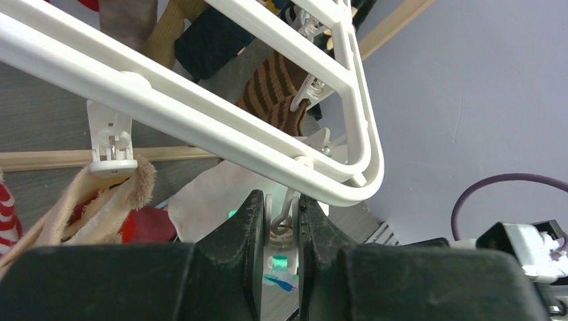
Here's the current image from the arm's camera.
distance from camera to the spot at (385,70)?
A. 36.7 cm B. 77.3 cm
B. 77.3 cm
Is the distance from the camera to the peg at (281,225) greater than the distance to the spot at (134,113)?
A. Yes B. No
A. Yes
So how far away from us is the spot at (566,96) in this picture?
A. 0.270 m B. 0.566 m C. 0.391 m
B. 0.566 m
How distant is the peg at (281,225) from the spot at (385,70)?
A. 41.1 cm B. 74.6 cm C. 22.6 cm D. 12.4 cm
B. 74.6 cm
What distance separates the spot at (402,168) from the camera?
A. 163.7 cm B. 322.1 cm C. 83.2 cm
C. 83.2 cm
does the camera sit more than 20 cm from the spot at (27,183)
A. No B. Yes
B. Yes
